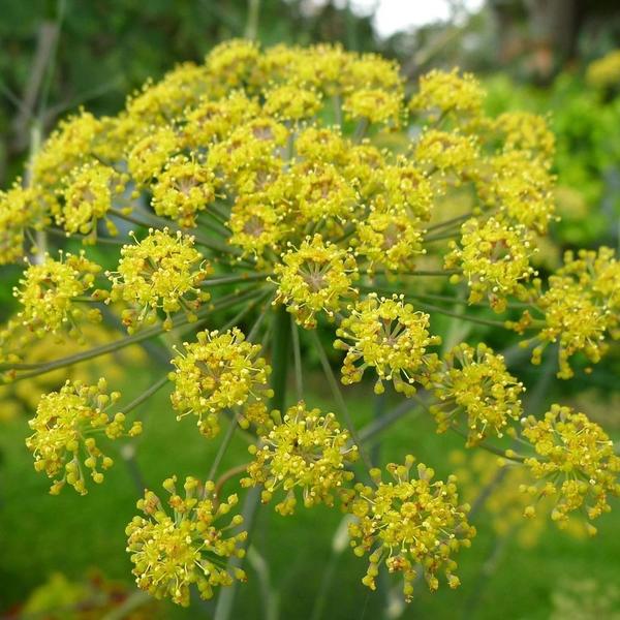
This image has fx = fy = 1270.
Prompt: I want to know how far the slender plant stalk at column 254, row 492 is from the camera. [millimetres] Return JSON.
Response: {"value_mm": 184}

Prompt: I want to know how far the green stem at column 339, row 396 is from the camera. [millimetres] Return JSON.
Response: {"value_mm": 175}

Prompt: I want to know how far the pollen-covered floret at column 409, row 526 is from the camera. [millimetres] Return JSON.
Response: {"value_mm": 163}

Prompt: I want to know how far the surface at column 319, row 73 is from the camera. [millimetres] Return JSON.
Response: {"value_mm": 217}

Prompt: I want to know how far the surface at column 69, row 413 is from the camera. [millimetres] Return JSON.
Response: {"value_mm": 169}

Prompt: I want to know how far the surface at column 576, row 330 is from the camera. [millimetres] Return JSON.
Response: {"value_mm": 184}

